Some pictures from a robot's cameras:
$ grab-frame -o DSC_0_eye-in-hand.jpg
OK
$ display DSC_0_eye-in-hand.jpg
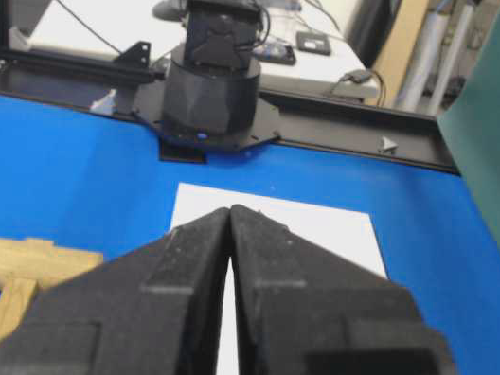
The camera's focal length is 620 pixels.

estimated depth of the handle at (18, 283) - 0.467 m
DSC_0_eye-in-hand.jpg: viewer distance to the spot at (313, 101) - 0.922 m
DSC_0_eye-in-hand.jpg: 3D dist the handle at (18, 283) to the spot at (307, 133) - 0.485 m
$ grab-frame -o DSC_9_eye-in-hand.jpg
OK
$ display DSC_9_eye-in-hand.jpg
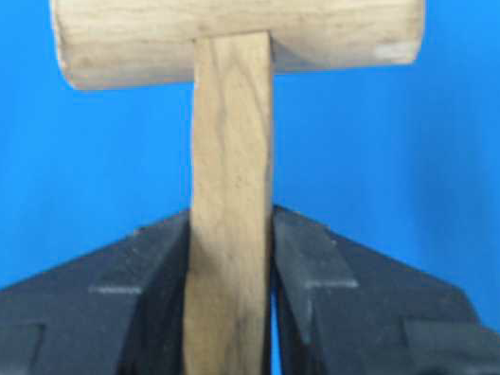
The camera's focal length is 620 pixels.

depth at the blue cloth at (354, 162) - 0.266 m
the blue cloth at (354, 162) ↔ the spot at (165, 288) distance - 0.176 m
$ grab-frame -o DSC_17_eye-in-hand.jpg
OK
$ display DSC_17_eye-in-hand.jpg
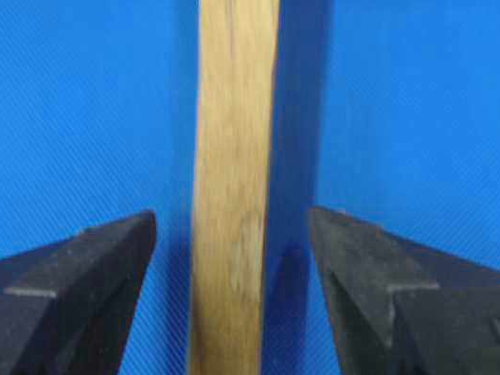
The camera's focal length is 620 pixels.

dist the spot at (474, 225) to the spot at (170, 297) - 0.089 m
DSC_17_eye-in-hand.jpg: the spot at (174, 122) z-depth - 0.179 m
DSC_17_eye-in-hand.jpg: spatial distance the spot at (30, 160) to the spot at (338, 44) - 0.098 m
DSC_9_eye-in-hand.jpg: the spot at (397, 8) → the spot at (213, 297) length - 0.080 m
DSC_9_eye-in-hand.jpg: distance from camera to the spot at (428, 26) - 0.291 m
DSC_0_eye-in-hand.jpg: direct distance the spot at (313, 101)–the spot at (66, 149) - 0.393 m
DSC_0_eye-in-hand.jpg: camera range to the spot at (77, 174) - 0.646 m
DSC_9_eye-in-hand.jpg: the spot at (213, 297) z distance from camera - 0.131 m
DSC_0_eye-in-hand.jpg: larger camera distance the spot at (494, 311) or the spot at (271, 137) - The spot at (271, 137)
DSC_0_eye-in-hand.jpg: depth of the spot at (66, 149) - 0.683 m
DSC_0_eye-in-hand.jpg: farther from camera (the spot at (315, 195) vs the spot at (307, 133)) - The spot at (307, 133)
